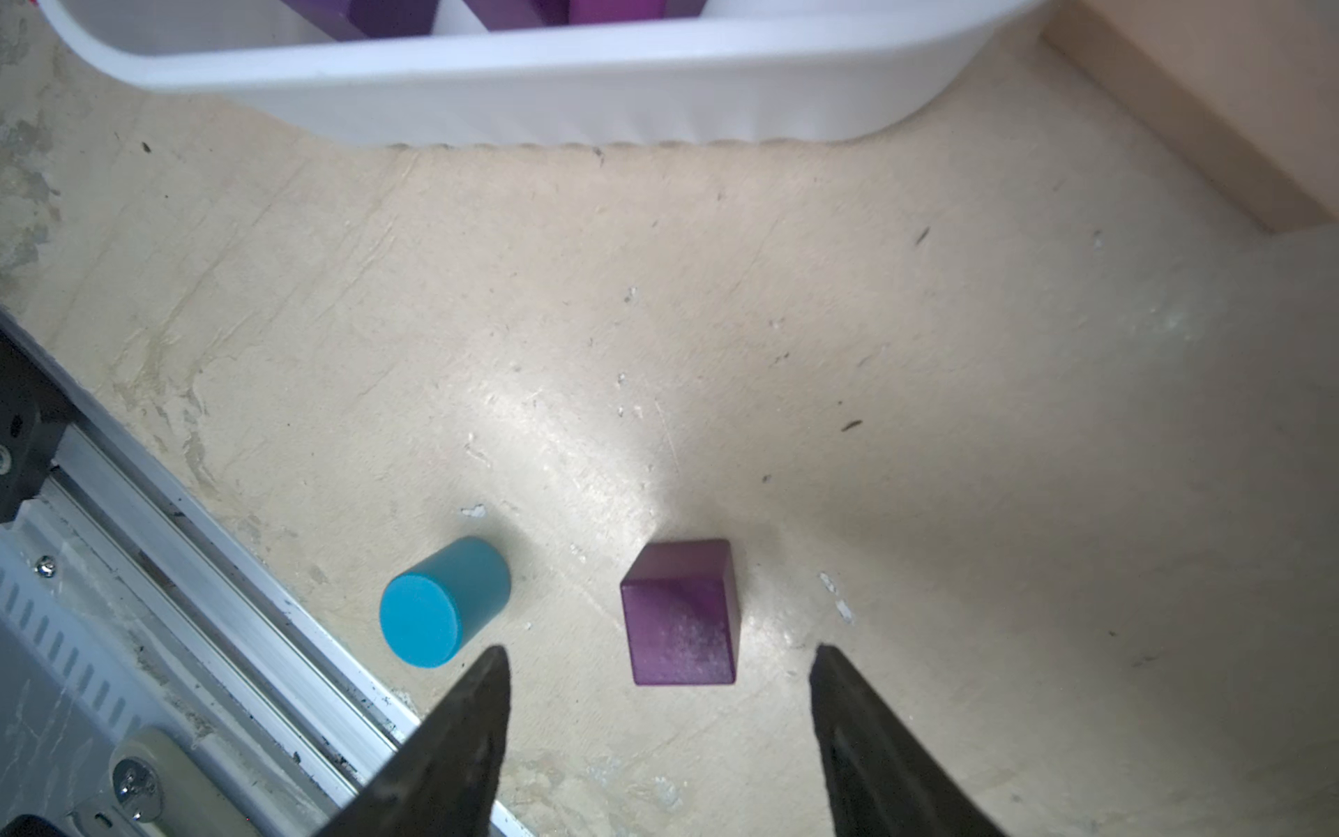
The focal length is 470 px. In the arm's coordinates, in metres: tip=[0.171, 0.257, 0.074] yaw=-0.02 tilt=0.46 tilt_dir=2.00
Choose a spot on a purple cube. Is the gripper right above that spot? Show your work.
Purple cube: pixel (681, 600)
Where the gripper would land: (691, 605)
Error right in the image ≈ -0.003 m
Error up in the image ≈ 0.001 m
Image right, in the arm's axes = (cos(yaw), sin(yaw)) = (cos(-0.02), sin(-0.02)) = (1.000, -0.020)
Image up, in the arm's axes = (-sin(yaw), cos(yaw)) = (0.020, 1.000)
Move = error right * image right + error up * image up = -0.003 * (1.000, -0.020) + 0.001 * (0.020, 1.000) = (-0.003, 0.001) m
New position = tip + move = (0.171, 0.257) + (-0.003, 0.001) = (0.168, 0.258) m
Distance to move = sqrt((-0.003)^2 + 0.001^2) = 0.003 m
Lined up (within 0.02 m)? 0.003 < 0.02, so yes
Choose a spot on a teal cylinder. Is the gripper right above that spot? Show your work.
Teal cylinder: pixel (439, 600)
Where the gripper would land: (691, 605)
Error right in the image ≈ -0.079 m
Error up in the image ≈ -0.007 m
Image right, in the arm's axes = (cos(yaw), sin(yaw)) = (cos(-0.02), sin(-0.02)) = (1.000, -0.020)
Image up, in the arm's axes = (-sin(yaw), cos(yaw)) = (0.020, 1.000)
Move = error right * image right + error up * image up = -0.079 * (1.000, -0.020) + (-0.007) * (0.020, 1.000) = (-0.079, -0.005) m
New position = tip + move = (0.171, 0.257) + (-0.079, -0.005) = (0.092, 0.252) m
Distance to move = sqrt((-0.079)^2 + (-0.005)^2) = 0.079 m
Lined up (within 0.02 m)? 0.079 >= 0.02, so no
